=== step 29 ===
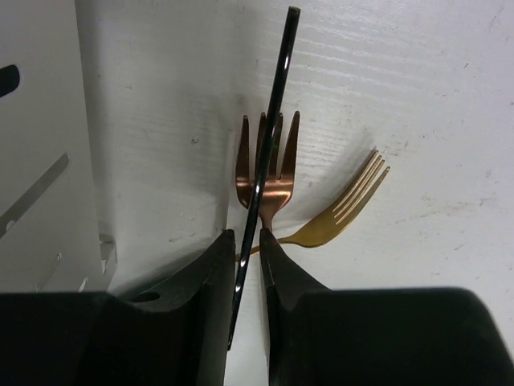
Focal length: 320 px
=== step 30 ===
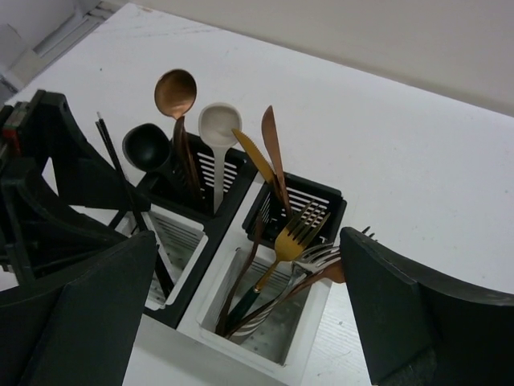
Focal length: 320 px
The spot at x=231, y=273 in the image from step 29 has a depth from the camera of 12 centimetres.
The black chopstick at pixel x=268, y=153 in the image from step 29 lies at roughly 13 centimetres from the camera.
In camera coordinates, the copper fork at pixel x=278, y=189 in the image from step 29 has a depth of 14 centimetres.
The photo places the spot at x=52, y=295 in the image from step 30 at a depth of 8 centimetres.
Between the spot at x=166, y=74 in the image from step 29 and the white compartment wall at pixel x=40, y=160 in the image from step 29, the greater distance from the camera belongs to the spot at x=166, y=74 in the image from step 29.
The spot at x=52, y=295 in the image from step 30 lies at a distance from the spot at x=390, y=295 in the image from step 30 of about 9 centimetres.
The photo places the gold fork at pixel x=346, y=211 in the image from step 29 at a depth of 16 centimetres.
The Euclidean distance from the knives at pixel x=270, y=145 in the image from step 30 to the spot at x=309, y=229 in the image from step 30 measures 10 centimetres.
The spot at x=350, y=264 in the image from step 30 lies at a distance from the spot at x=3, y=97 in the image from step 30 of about 70 centimetres.
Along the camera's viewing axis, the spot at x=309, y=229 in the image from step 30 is 26 centimetres out.
